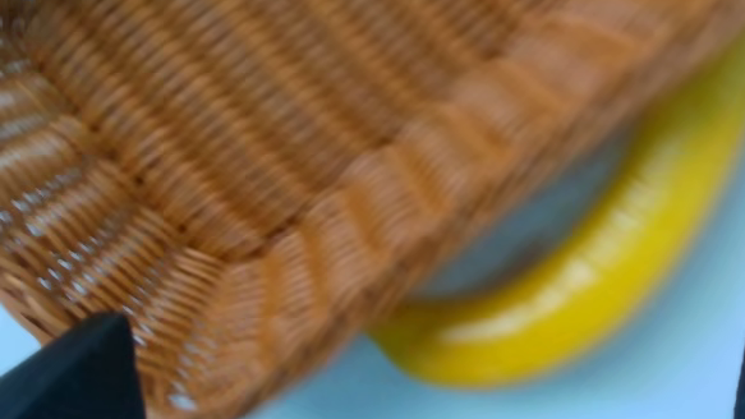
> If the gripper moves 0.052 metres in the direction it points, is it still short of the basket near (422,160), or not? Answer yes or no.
yes
